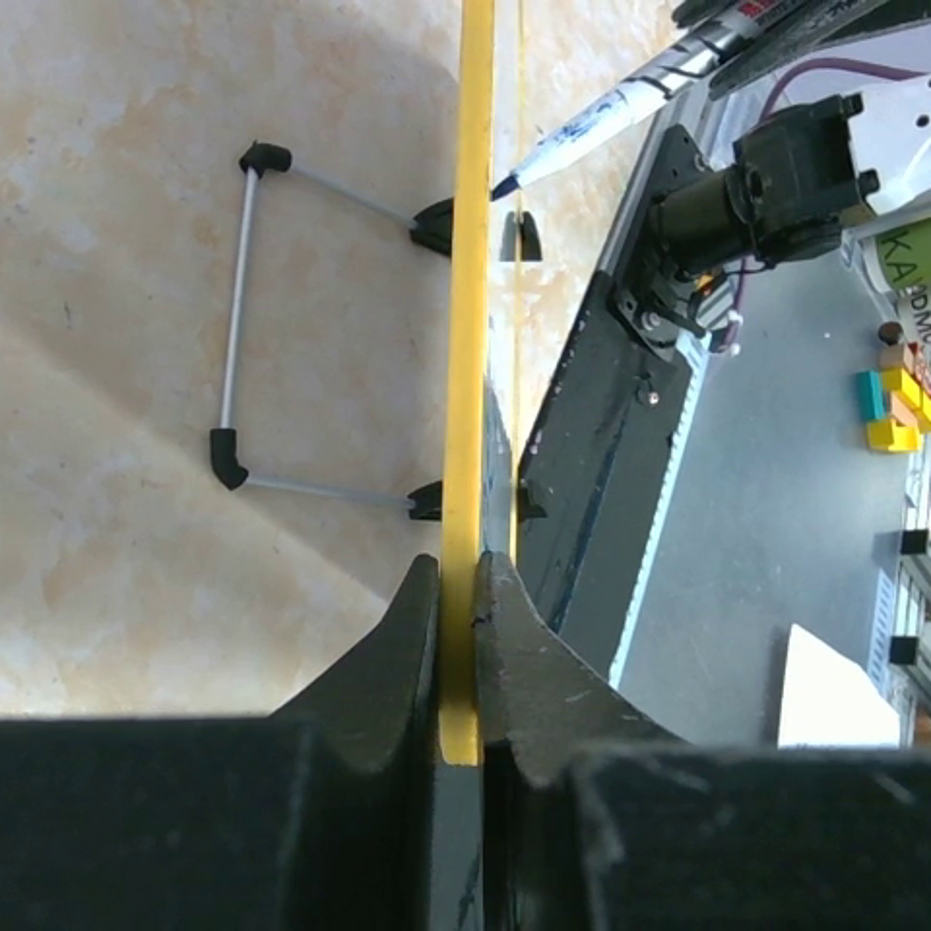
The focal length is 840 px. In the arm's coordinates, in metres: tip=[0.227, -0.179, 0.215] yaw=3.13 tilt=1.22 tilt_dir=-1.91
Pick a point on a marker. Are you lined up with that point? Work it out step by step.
Marker: at (582, 140)
Where the gripper would land if lowered straight down: (83, 616)
Offset right in the picture ≈ 0.033 m
Offset up in the picture ≈ 0.100 m
Picture right, in the arm's axes = (cos(yaw), sin(yaw)) = (cos(3.13), sin(3.13)) = (-1.000, 0.012)
Picture up, in the arm's axes = (-sin(yaw), cos(yaw)) = (-0.012, -1.000)
Move = offset right × picture right + offset up × picture up = 0.033 × (-1.000, 0.012) + 0.100 × (-0.012, -1.000) = (-0.034, -0.100) m
New position = tip + move = (0.227, -0.179) + (-0.034, -0.100) = (0.193, -0.279) m
Length of the move = √((-0.034)² + (-0.100)²) = 0.106 m
Lined up (within 0.02 m)? 0.106 ≥ 0.02, so no
